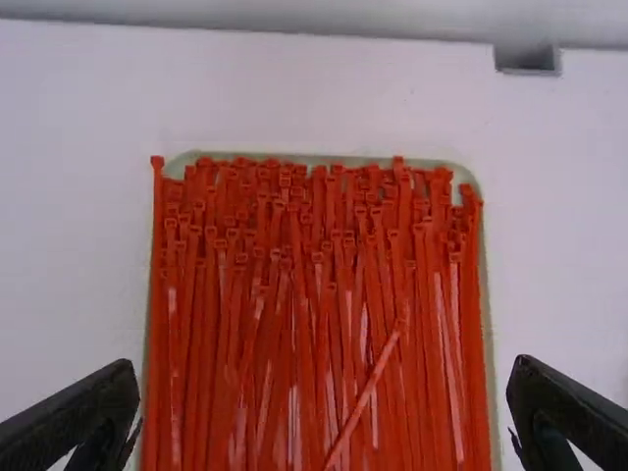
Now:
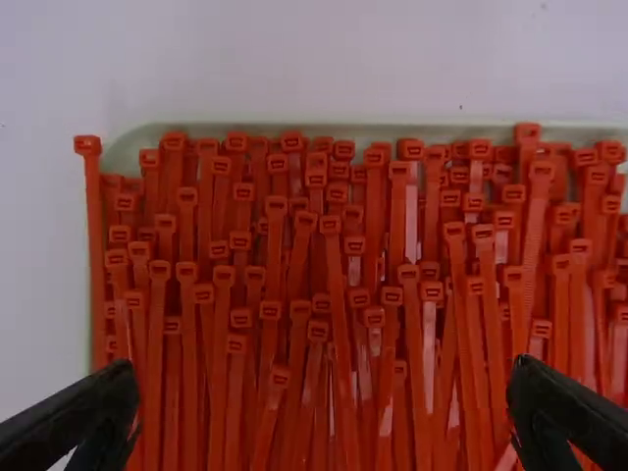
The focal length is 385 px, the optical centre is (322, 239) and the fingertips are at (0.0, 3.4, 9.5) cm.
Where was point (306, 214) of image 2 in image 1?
[279, 201]
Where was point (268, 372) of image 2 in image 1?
[257, 287]
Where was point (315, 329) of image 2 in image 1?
[284, 263]
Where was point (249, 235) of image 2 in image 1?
[247, 212]
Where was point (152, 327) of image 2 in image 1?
[189, 262]
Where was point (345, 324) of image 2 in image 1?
[301, 262]
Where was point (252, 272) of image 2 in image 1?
[248, 232]
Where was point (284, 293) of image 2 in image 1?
[266, 244]
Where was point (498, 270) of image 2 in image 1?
[385, 232]
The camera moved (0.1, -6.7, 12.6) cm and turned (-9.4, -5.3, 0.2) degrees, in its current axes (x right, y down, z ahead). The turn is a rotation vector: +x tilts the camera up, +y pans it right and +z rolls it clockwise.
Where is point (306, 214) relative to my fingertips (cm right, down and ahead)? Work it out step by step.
In image 1: (279, 201)
Lens distortion: small
Corrected for the turn = (279, 201) rotated by (9.4, 5.3, -0.2) degrees = (314, 136)
Parallax in y = 136 − 214 = -78 px
Pixels from centre = 136 − 239 = -103 px
Depth = (focal length × move down − pixels from centre × move ahead) ÷ parallax = (385 × (-6.7) − (-103) × 12.6) ÷ (-78) = (-2579.5 − (-1297.8)) ÷ (-78) = -1281.7 ÷ (-78) = 16.4 cm
Right of the camera = (x − centre x) × depth ÷ focal length = (306 − 322) × 16.4 ÷ 385 = -0.7 cm
Down from the camera = (y − centre y) × depth ÷ focal length = (214 − 239) × 16.4 ÷ 385 = -1.1 cm
From the fingertips = (right, down, depth) − fingertips = (-0.7, -1.1, 16.4) − (0.0, 3.4, 9.5) = (-0.7, -4.5, 6.9) cm
Between the fingers? no
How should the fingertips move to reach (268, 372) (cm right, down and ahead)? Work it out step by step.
In image 1: (257, 287)
Lens distortion: small
Corrected for the turn = (257, 287) rotated by (9.4, 5.3, -0.2) degrees = (294, 224)
Parallax in y = 224 − 372 = -148 px
Pixels from centre = 224 − 239 = -15 px
Depth = (focal length × move down − pixels from centre × move ahead) ÷ parallax = (385 × (-6.7) − (-15) × 12.6) ÷ (-148) = (-2579.5 − (-189)) ÷ (-148) = -2390.5 ÷ (-148) = 16.2 cm
Right of the camera = (x − centre x) × depth ÷ focal length = (268 − 322) × 16.2 ÷ 385 = -2.3 cm
Down from the camera = (y − centre y) × depth ÷ focal length = (372 − 239) × 16.2 ÷ 385 = 5.6 cm
From the fingertips = (right, down, depth) − fingertips = (-2.3, 5.6, 16.2) − (0.0, 3.4, 9.5) = (-2.3, 2.2, 6.7) cm
Between the fingers? no
